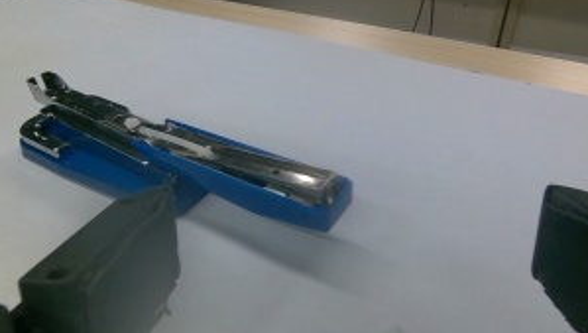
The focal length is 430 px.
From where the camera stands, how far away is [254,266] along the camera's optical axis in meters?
0.191

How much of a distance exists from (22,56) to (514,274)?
42.3cm

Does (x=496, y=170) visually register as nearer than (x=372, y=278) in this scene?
No

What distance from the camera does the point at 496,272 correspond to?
0.583ft

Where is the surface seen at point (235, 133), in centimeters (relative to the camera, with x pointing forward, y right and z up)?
(27.6, -3.7, 2.1)

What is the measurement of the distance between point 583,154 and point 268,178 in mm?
181

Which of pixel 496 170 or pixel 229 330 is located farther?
pixel 496 170

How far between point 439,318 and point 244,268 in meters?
0.085

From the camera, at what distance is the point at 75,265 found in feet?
0.215

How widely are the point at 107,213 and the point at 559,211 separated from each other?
0.088 m

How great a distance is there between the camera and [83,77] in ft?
1.152

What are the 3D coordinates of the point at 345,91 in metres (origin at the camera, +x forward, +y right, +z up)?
(0.306, 0.037, 0.053)

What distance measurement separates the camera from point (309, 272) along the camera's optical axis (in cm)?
18.6

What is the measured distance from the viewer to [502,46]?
1343 mm

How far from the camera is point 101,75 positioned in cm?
35.1

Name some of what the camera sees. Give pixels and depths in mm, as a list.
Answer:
- stapler [187, 156]: 206 mm

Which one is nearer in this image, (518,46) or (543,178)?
(543,178)

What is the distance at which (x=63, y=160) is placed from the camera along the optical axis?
0.248m
